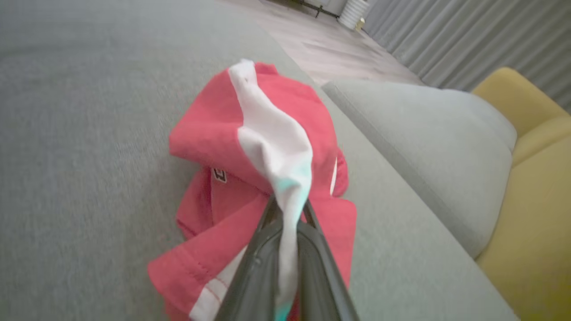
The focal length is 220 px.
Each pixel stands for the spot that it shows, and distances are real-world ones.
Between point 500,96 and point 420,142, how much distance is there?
2.33 m

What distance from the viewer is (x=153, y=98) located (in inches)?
8.44

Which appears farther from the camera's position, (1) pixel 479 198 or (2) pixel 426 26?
(2) pixel 426 26

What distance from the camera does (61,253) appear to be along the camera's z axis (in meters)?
0.12

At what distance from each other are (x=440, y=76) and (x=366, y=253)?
3783 mm

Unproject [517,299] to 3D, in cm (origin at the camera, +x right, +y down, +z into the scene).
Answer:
(39.8, 20.9, 35.3)

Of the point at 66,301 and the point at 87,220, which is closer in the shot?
the point at 66,301

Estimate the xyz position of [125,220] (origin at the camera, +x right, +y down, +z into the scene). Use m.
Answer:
(-0.107, 0.028, 0.145)

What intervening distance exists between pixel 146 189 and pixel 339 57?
220.2 centimetres

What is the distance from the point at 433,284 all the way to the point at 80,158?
0.33m

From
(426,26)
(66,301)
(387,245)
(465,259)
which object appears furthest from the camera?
(426,26)

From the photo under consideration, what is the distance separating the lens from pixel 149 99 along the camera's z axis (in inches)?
8.35

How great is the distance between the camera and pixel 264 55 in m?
0.39

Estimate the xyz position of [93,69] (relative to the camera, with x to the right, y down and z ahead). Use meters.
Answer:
(-0.192, -0.109, 0.211)

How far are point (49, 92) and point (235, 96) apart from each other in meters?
0.18

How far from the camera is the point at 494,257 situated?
435 millimetres

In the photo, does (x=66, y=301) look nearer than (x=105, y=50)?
Yes

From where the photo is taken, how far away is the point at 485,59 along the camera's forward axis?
2610 mm

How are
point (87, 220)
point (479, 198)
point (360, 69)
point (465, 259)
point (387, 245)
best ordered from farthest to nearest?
point (360, 69) → point (479, 198) → point (465, 259) → point (387, 245) → point (87, 220)

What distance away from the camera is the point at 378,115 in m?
0.54

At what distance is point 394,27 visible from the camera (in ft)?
10.56

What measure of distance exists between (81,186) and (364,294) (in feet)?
0.74

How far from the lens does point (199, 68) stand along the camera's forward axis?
272 millimetres
